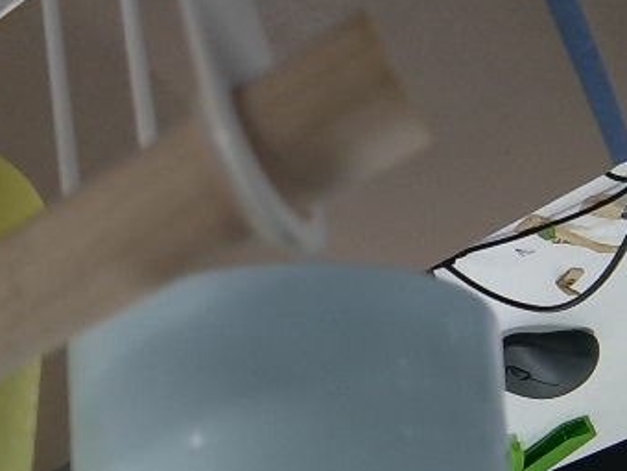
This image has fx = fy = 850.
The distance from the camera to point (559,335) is 75.0 cm.
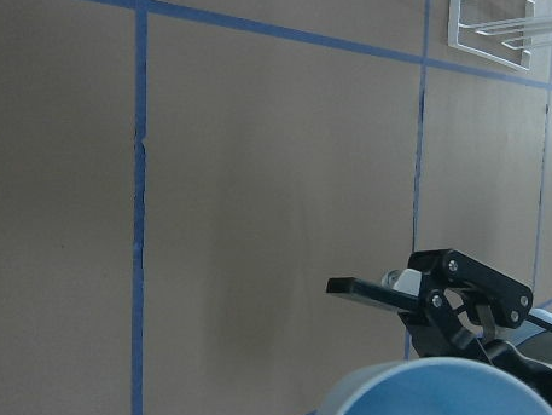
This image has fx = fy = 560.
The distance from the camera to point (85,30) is 39.2 cm.
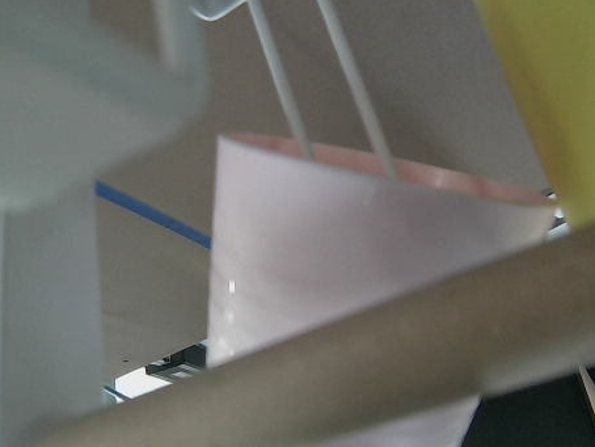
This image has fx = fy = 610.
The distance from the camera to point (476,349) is 6.0 cm.
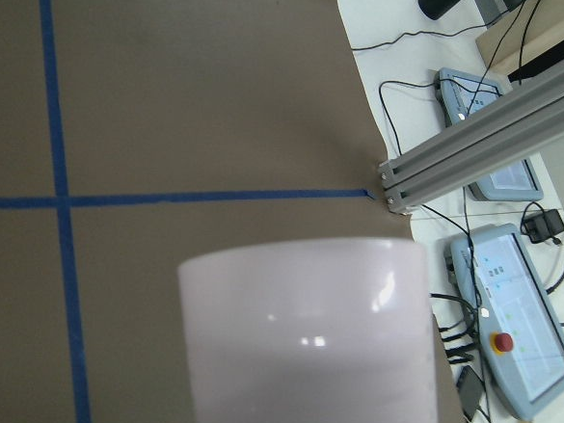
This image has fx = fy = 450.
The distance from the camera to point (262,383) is 8.6 cm.
